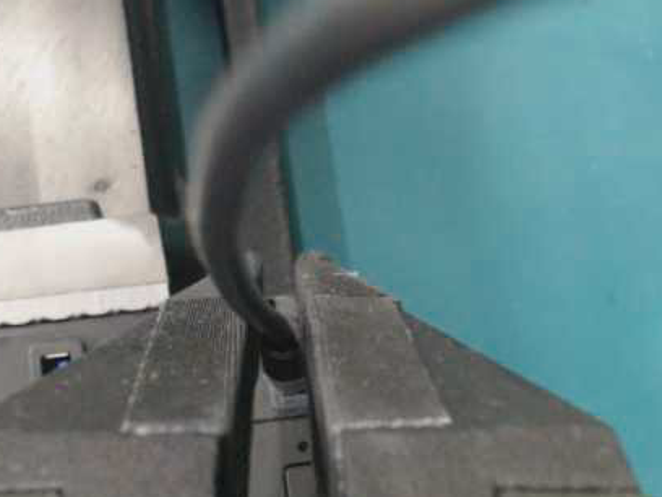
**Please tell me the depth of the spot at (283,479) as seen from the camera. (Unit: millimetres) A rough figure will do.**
~188 mm

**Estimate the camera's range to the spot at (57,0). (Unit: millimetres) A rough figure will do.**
~223 mm

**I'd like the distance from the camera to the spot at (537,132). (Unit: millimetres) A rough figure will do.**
~267 mm

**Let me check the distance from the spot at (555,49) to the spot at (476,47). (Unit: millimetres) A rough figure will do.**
~21 mm

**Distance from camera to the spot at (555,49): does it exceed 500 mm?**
no

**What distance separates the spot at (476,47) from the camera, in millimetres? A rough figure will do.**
~269 mm

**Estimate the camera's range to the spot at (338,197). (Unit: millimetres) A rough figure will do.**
~255 mm

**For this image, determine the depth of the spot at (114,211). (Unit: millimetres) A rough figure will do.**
~215 mm

